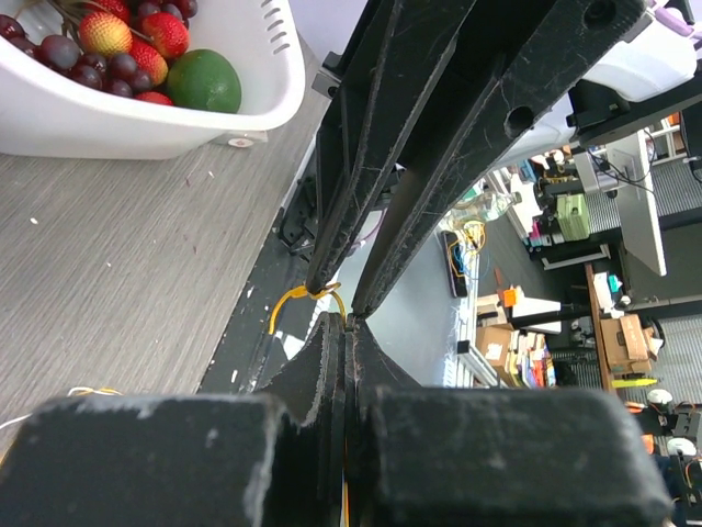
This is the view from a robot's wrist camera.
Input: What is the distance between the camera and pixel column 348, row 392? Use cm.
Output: Roughly 7.9 cm
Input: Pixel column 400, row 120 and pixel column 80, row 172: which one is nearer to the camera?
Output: Pixel column 400, row 120
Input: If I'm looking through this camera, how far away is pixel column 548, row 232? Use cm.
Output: Roughly 447.6 cm
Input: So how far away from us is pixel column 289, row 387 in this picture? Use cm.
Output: Roughly 8.1 cm
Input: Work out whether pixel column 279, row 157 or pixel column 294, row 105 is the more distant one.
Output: Pixel column 279, row 157
